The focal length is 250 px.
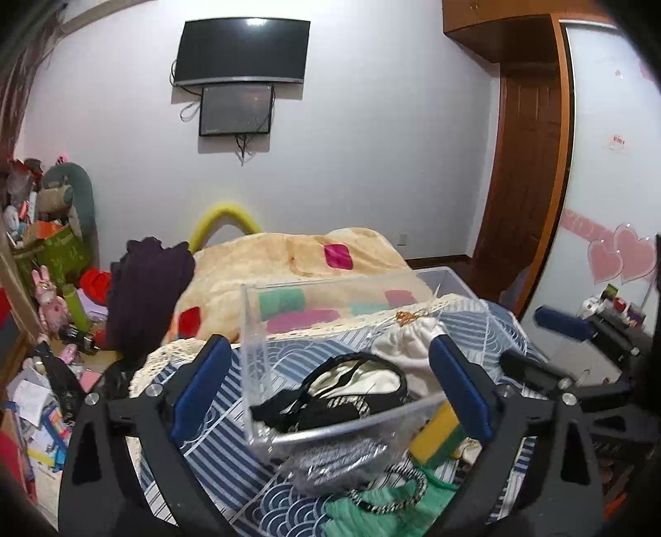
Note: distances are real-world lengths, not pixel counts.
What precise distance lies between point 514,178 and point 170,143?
2.49m

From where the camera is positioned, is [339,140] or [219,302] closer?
[219,302]

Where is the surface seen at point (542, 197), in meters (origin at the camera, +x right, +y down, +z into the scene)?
(1.632, -0.538, 1.398)

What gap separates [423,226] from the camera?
195.1 cm

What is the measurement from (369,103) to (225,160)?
942 mm

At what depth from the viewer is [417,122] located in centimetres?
150.7

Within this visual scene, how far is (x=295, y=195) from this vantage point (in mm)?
1487

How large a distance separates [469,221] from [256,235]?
207.4 cm

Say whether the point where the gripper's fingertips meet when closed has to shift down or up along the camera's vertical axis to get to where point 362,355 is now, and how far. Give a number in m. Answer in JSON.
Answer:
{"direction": "down", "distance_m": 0.046}

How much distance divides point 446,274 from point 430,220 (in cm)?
181.8

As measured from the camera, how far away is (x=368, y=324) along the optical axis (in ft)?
1.01

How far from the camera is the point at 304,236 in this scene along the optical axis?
812 mm

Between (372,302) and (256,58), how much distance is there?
4.600 ft

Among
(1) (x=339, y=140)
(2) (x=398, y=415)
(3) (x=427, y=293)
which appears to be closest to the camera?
(2) (x=398, y=415)

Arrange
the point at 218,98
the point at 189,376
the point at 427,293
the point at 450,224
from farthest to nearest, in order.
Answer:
the point at 450,224 > the point at 218,98 > the point at 427,293 > the point at 189,376

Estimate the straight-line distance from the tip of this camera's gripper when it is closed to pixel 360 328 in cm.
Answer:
17.9

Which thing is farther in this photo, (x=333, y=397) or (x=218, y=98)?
(x=218, y=98)

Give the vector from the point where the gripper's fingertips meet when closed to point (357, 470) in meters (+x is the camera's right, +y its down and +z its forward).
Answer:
(0.018, 0.103, 0.001)

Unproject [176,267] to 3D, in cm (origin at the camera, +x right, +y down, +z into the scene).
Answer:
(-45.6, -0.1, 65.3)

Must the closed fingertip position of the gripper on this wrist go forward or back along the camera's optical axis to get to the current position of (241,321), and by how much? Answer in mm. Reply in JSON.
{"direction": "forward", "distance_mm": 75}

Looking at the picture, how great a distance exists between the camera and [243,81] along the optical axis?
3.335ft

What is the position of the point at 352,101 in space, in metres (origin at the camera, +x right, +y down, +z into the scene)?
(0.132, -1.014, 1.311)

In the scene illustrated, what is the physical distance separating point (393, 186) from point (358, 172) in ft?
0.98

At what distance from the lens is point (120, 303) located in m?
0.50

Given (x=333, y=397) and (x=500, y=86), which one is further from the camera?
(x=500, y=86)

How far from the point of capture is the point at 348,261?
766 millimetres

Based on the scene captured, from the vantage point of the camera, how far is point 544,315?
0.15 m
